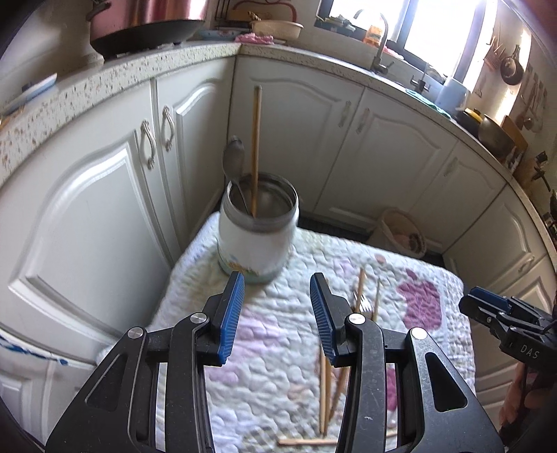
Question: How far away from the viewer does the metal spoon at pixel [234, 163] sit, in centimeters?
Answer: Somewhere near 22.2 cm.

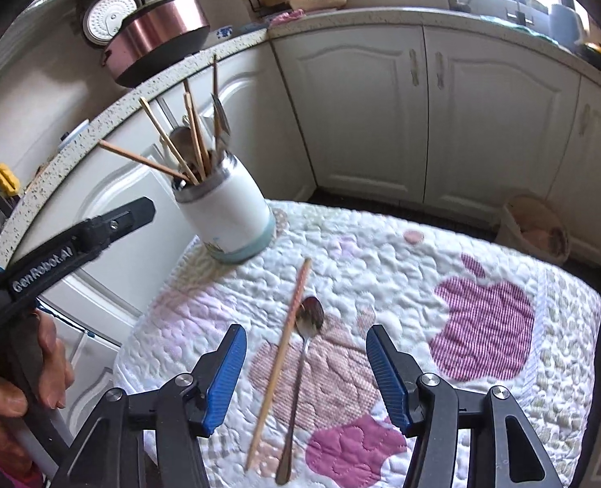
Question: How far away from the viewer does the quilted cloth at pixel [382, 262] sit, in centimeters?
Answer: Somewhere near 27.4 cm.

